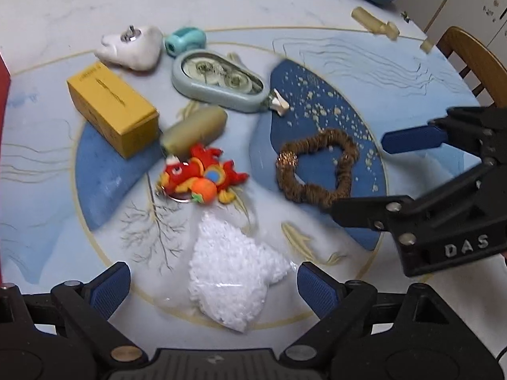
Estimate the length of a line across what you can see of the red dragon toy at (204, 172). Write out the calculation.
Actual size ≈ 5.3 cm
Opposite edges: (165, 166), (246, 179)
Apparent size = √((246 - 165)² + (179 - 166)²) = 82 px
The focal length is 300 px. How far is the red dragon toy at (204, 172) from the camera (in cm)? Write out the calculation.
Depth = focal length · actual size / apparent size = 300 · 5.3 / 82 = 19.4 cm
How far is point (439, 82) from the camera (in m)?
0.31
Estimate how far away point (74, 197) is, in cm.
18.4
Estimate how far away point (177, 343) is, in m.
0.15
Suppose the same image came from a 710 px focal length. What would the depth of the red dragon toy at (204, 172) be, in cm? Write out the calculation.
Depth = focal length · actual size / apparent size = 710 · 5.3 / 82 = 45.9 cm
